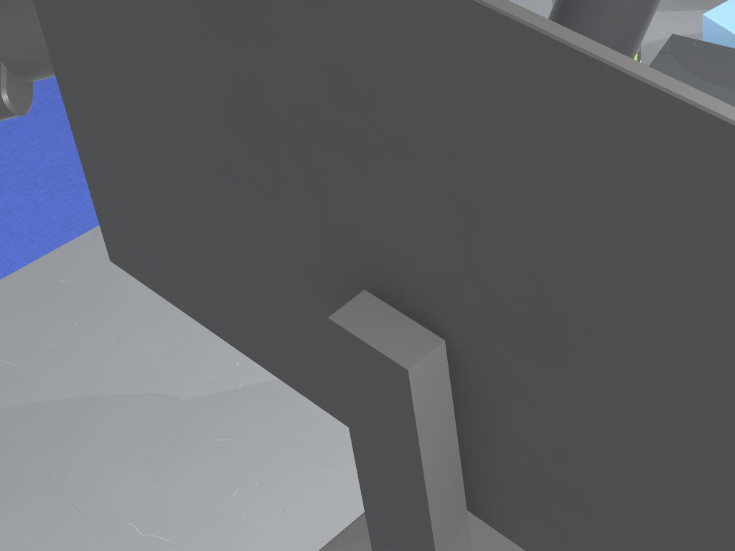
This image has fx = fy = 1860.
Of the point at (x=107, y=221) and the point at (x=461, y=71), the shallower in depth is the point at (x=461, y=71).
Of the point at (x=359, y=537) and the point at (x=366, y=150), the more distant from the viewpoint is the point at (x=359, y=537).
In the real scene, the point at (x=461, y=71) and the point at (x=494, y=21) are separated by 1.6 inches, point to point.
